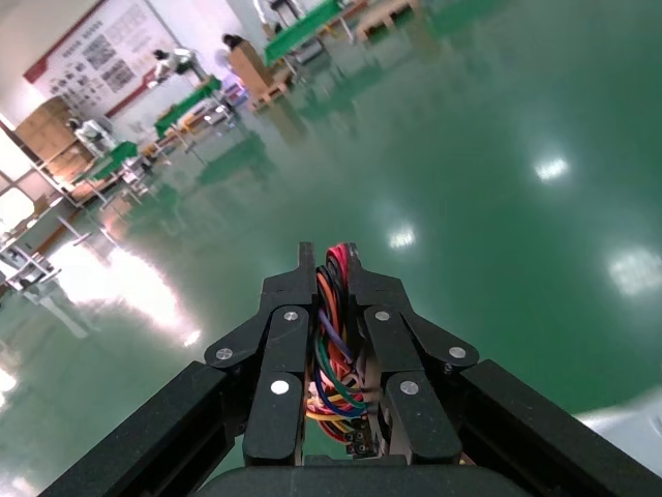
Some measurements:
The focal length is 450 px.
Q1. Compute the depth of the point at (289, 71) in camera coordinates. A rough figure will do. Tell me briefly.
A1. Close to 6.3 m.

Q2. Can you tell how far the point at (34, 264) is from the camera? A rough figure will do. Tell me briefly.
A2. About 5.9 m from the camera.

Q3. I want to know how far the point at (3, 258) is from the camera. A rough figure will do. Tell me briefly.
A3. 5.7 m or so.

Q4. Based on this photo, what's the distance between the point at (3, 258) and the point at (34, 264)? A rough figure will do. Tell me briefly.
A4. It's about 0.4 m.

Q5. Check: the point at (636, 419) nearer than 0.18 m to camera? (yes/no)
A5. no

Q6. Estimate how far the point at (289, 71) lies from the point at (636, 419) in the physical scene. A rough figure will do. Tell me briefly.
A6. I get 6.6 m.

